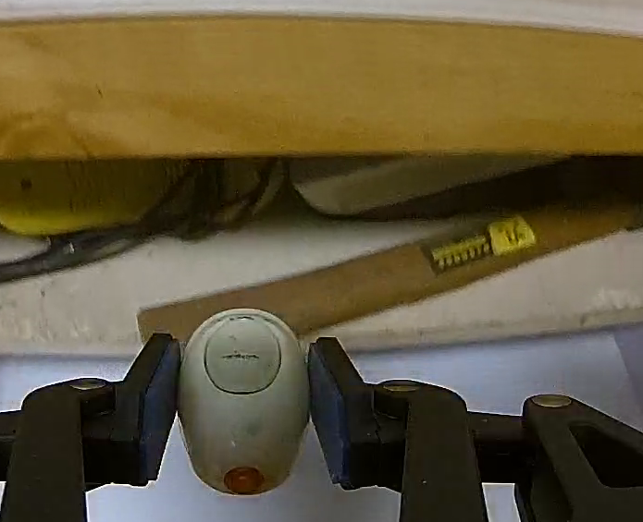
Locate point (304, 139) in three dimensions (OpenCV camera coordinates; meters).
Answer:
(-0.005, -0.037, 0.210)

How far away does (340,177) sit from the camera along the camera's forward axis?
0.337 meters

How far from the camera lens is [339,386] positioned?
118 mm

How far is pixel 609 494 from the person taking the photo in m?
0.074

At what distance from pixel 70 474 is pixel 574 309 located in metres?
0.307

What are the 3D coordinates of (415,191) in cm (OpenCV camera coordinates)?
(4.9, -3.5, 35.2)

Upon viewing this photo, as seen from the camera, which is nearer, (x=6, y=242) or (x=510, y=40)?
(x=510, y=40)

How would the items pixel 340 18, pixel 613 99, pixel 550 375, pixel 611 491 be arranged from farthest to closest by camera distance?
pixel 550 375 > pixel 613 99 > pixel 340 18 > pixel 611 491

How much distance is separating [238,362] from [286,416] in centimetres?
1.4

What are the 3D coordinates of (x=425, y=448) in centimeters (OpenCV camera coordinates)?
(1.4, 2.5, 9.0)

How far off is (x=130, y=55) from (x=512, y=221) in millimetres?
226

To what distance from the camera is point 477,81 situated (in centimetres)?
20.2

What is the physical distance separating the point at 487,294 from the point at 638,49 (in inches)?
6.44

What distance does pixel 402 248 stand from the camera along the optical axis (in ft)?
1.058

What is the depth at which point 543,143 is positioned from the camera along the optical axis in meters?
0.225

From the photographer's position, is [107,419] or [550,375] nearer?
[107,419]

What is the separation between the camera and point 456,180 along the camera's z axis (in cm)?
34.8

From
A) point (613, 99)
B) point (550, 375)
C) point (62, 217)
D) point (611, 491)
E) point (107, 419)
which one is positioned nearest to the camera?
point (611, 491)

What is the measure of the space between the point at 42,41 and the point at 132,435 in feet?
0.401

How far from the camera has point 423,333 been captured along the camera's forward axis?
0.324 meters

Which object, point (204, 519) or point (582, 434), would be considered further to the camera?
point (204, 519)

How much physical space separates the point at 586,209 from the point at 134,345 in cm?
24.5

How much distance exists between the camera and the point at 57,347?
0.293 m
